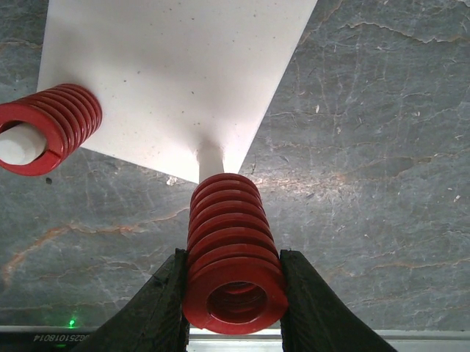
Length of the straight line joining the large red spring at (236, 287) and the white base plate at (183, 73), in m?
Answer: 0.116
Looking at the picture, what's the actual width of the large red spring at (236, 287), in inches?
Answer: 1.1
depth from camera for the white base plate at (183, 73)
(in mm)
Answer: 156
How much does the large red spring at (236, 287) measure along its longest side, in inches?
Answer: 2.3
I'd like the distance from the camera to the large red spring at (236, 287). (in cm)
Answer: 9.4
